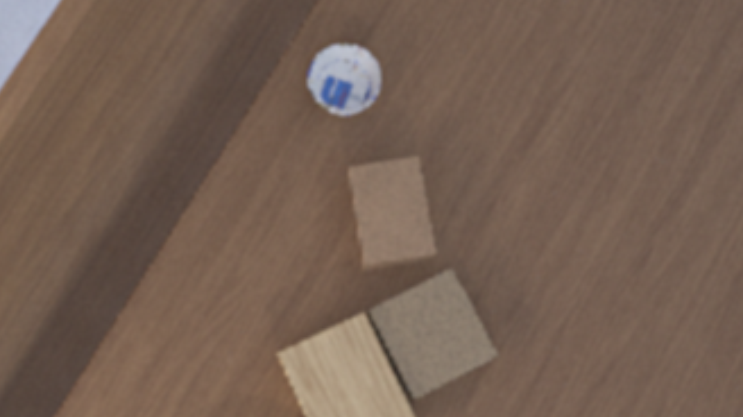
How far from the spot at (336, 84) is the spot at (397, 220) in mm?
142
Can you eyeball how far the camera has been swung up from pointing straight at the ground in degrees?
12
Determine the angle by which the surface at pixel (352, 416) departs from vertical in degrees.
90
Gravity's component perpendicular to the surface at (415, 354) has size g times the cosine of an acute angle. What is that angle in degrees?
0
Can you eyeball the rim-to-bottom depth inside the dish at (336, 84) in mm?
19
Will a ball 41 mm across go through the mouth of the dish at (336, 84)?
yes
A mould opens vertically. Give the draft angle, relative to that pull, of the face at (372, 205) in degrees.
90
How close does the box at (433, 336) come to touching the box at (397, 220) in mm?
16
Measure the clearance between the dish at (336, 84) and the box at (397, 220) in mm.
49
